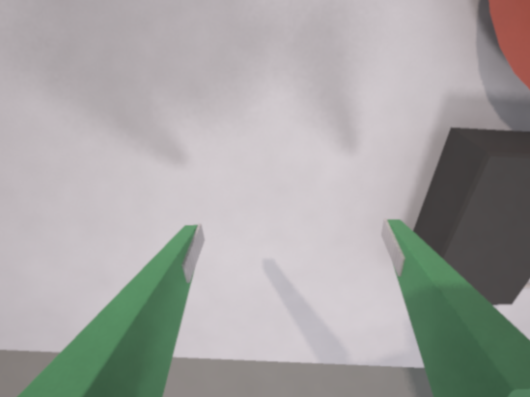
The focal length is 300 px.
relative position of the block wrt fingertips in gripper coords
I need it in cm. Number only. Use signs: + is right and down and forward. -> [+8.6, -0.4, +0.9]
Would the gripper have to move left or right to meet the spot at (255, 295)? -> left
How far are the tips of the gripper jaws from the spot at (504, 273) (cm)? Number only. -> 11.0
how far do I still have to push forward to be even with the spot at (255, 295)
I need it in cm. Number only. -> 3.3
